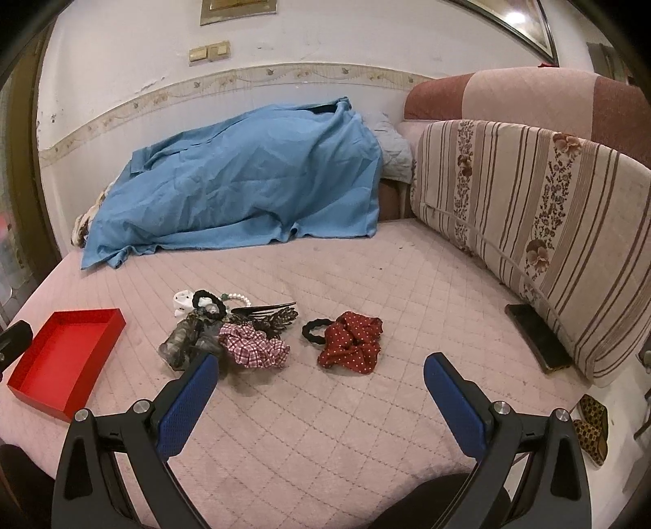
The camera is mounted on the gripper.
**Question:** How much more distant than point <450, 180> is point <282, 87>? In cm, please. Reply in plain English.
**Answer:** It's 21.5 centimetres deeper.

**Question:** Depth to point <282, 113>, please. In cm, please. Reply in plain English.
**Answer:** Depth: 70.1 centimetres.

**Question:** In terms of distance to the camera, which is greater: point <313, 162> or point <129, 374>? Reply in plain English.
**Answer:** The farther one is point <313, 162>.

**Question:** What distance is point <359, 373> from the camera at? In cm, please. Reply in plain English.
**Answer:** Its depth is about 29.0 centimetres.

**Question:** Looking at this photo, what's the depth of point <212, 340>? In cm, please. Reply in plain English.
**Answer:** About 27.4 centimetres from the camera.

